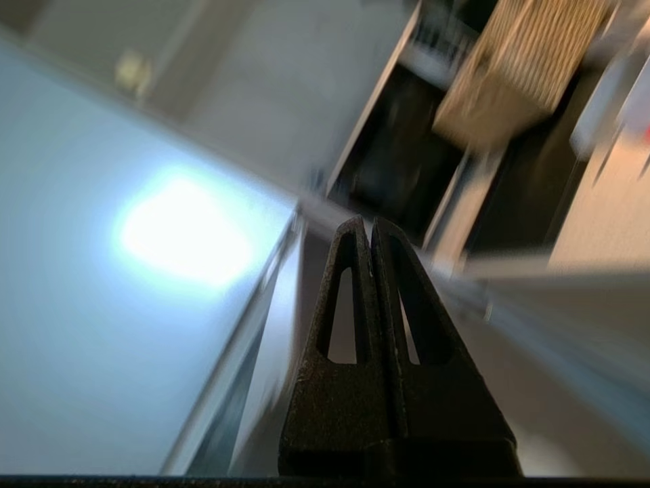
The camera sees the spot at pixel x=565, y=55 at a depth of 660 mm.
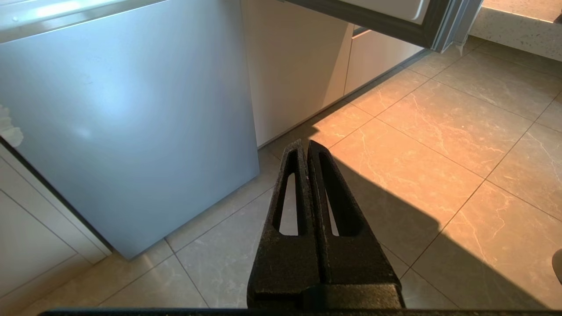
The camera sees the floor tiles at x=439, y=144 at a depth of 1369 mm.
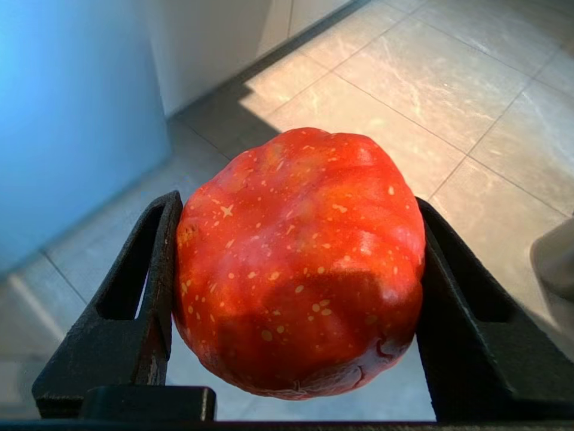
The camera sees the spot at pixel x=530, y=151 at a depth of 1387 mm.
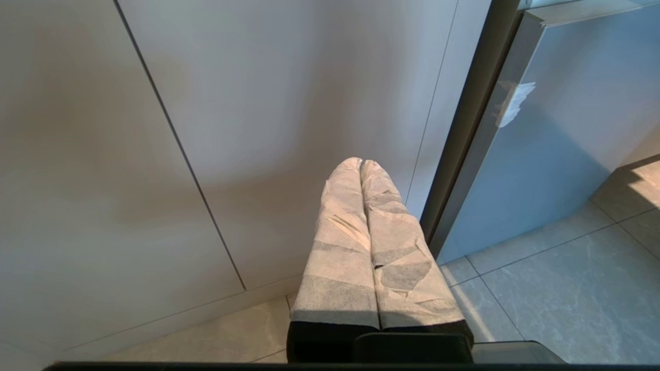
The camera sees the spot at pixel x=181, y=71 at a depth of 426 mm.
